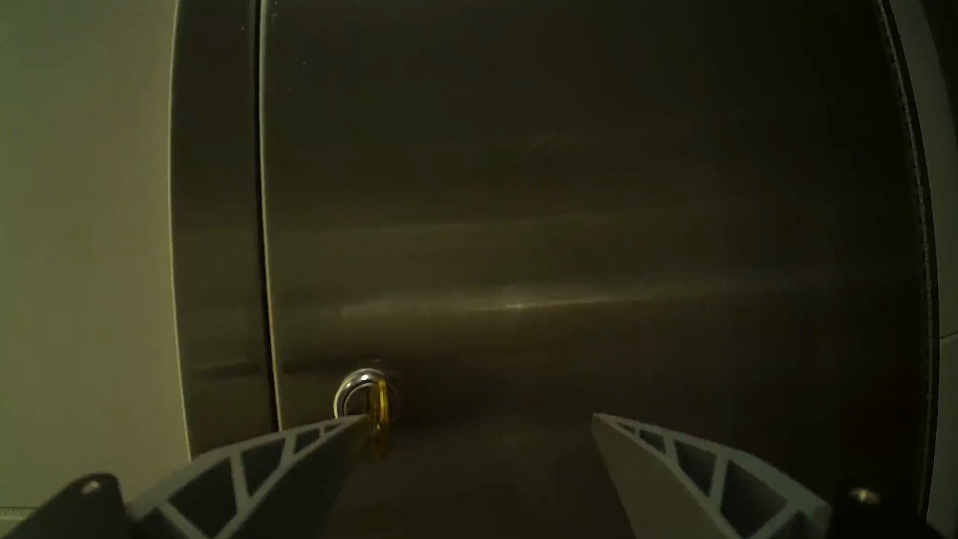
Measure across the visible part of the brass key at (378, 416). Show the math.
True size ≈ 2.5 cm
Opposite edges: (377, 379), (380, 459)
Size in the image = sqrt((380 - 377)^2 + (459 - 379)^2) = 80 px
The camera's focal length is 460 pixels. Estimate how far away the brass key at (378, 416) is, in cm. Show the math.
Depth = focal length * true size / size in the image = 460 * 2.5 / 80 = 14.4 cm
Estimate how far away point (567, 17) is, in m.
0.166
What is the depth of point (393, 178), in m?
0.144
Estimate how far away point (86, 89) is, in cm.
11.7
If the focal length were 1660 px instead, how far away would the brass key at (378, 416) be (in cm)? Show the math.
Depth = focal length * true size / size in the image = 1660 * 2.5 / 80 = 51.9 cm
